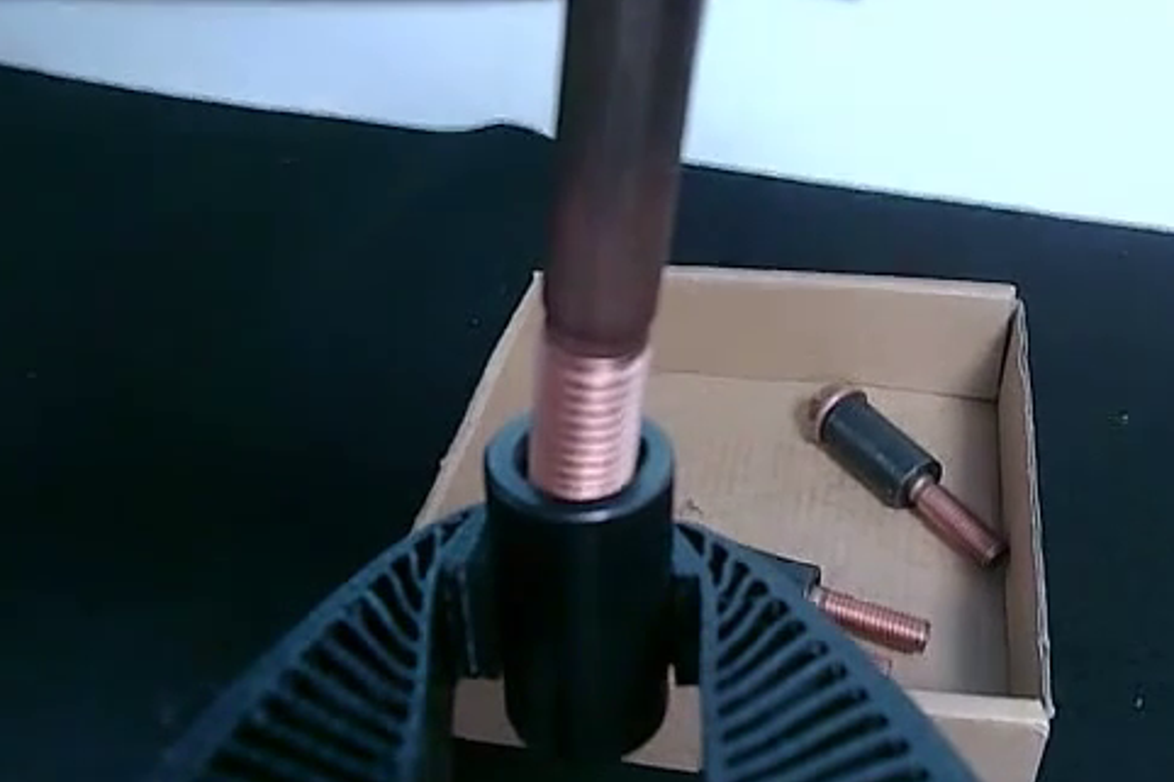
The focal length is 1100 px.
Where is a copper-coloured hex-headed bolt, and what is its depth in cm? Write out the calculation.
Location: (841, 417)
Opposite edges: (815, 395), (997, 561)
Apparent size = √((997 − 815)² + (561 − 395)²) = 246 px
Physical size ≈ 7.1 cm
Distance from the camera = focal length × physical size / apparent size = 1100 × 7.1 / 246 = 31.7 cm
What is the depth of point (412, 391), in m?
0.39
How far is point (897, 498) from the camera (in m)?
0.31
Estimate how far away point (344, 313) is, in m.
0.42
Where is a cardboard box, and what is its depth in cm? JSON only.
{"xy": [748, 342], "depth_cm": 36.1}
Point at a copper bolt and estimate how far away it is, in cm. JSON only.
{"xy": [882, 624], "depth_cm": 28.3}
